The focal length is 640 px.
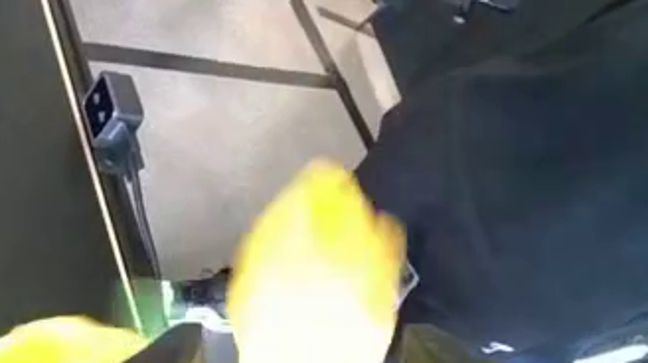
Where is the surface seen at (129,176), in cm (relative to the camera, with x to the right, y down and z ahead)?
(-15.8, -0.4, 50.6)

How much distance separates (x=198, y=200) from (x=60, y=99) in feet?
3.90

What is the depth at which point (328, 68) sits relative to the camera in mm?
2505

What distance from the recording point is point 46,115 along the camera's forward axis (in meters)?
0.51

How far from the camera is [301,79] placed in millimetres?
2346

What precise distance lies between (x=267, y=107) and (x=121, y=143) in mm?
1648

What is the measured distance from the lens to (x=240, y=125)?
2.00 metres

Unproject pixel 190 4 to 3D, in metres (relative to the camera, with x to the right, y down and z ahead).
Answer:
(-0.459, -0.598, 2.209)

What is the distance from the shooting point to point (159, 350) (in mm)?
86

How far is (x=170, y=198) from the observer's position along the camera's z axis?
1651 mm

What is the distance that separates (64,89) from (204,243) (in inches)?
44.21

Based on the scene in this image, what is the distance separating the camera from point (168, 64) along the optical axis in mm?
1963

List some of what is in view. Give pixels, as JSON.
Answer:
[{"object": "yellow bloom", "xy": [309, 289]}]

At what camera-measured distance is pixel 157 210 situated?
159.8 cm

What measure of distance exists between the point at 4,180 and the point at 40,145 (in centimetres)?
4.9
